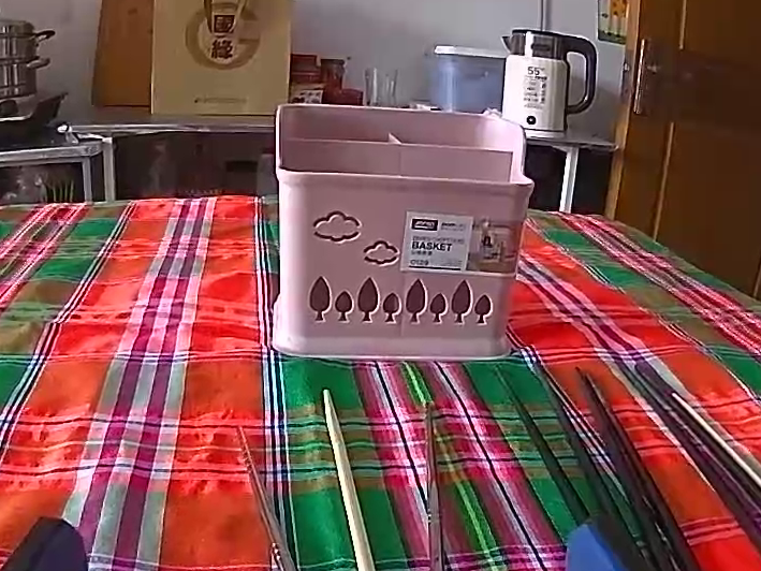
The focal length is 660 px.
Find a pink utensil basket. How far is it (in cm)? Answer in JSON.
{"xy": [400, 235], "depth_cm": 36.4}
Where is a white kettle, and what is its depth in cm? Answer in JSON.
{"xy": [543, 79], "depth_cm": 128.0}
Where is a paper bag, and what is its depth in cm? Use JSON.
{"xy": [221, 47], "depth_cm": 134.0}
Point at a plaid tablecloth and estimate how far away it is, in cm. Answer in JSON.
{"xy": [82, 450], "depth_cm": 28.6}
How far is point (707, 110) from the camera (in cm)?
138.8
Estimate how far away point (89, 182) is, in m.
1.235
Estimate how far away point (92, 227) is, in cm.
61.5
